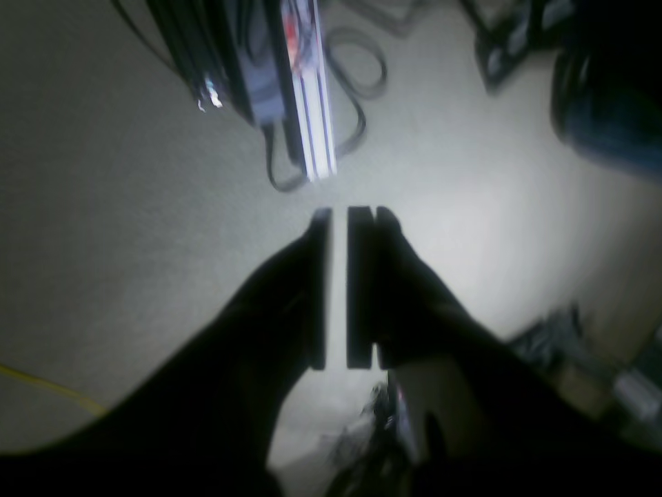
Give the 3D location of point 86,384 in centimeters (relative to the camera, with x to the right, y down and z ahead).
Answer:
(-45.6, 25.4, 72.1)

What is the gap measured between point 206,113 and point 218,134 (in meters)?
0.03

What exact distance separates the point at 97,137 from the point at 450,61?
57.0cm

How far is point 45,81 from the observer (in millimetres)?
472

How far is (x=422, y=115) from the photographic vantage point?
0.69 meters

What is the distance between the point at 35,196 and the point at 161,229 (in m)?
0.16

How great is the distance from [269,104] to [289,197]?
0.663 feet

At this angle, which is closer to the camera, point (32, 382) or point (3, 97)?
point (3, 97)

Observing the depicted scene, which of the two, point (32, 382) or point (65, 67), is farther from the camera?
point (32, 382)

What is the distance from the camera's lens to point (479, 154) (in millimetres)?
793

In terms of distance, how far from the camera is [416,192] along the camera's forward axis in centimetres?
78.2

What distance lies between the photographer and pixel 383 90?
636 mm

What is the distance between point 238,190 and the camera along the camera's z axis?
2.068 feet

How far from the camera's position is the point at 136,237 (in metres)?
0.61

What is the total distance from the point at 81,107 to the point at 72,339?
1.297ft

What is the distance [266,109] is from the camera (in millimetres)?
500

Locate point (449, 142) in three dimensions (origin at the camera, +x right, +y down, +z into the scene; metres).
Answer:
(0.240, -0.214, 0.747)

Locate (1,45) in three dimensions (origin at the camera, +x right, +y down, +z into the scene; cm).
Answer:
(-37.2, -23.0, 44.1)

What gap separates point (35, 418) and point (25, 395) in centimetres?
6.8

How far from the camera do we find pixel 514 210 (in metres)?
0.93
